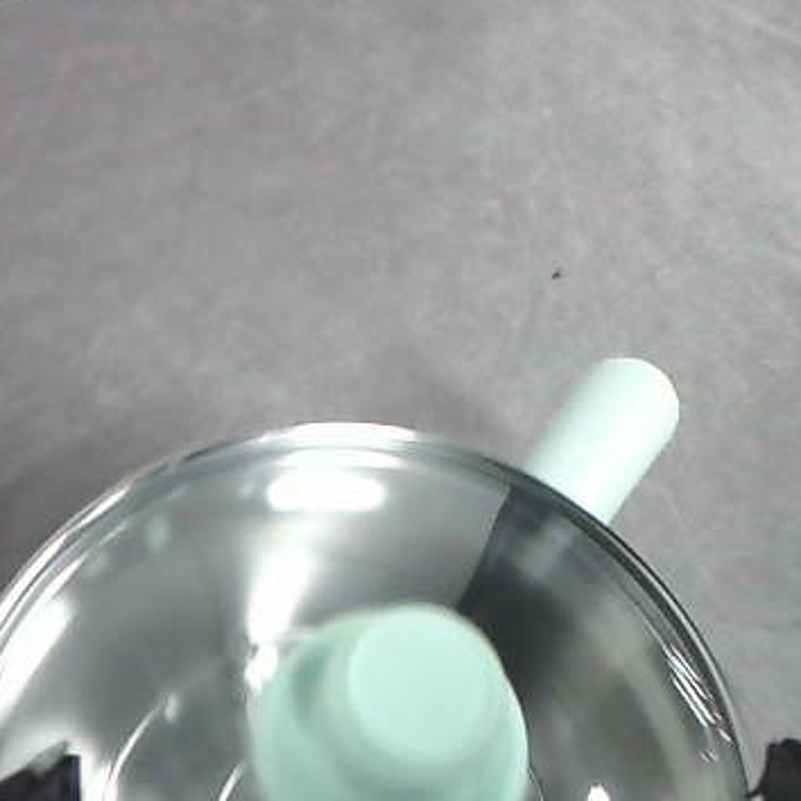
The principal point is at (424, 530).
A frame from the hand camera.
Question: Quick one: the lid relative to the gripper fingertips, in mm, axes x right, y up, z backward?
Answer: (-14, -8, -44)

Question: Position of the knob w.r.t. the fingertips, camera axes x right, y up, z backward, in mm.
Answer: (-6, -4, -38)

